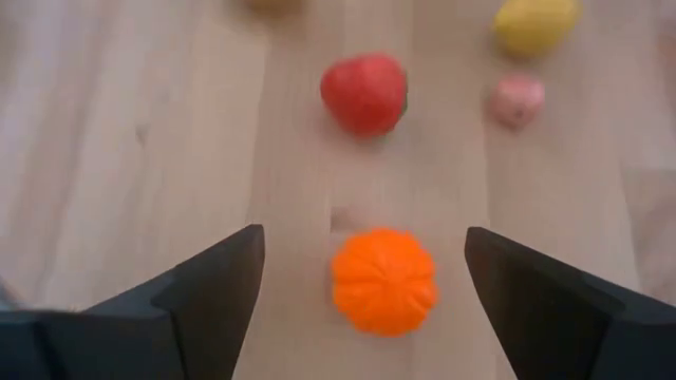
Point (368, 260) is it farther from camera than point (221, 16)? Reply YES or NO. NO
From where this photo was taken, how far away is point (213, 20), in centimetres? Looking through the camera, point (213, 20) is about 22.0 cm away.
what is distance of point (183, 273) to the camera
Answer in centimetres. Point (183, 273) has a depth from the camera of 7.0 cm.
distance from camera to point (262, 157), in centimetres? Looking through the camera, point (262, 157) is about 20.0 cm away.
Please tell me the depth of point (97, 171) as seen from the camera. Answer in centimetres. The depth of point (97, 171) is 18.7 cm.
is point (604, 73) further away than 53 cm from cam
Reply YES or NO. NO
